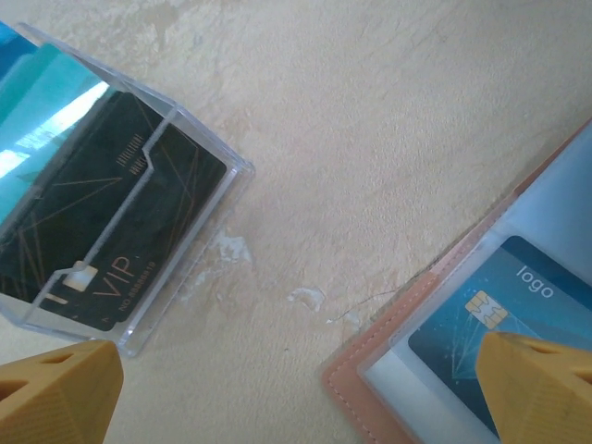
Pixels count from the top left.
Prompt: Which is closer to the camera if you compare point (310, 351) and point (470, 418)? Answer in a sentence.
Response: Comparing how far point (310, 351) and point (470, 418) are from the camera, the nearer is point (470, 418).

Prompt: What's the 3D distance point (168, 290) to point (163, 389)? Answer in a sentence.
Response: The 3D distance between point (168, 290) and point (163, 389) comes to 4.2 centimetres.

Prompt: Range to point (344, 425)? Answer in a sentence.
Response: Judging by eye, point (344, 425) is 12.9 centimetres from the camera.

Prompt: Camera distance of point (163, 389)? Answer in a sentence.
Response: Seen from the camera, point (163, 389) lies at a depth of 15.4 centimetres.

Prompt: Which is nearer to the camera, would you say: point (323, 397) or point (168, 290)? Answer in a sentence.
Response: From the camera's viewpoint, the closer of point (323, 397) and point (168, 290) is point (323, 397).

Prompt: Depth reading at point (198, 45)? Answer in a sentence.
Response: From where the picture was taken, point (198, 45) is about 22.3 centimetres away.

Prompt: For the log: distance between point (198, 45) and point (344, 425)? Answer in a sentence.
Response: The vector from point (198, 45) to point (344, 425) has a length of 22.0 centimetres.

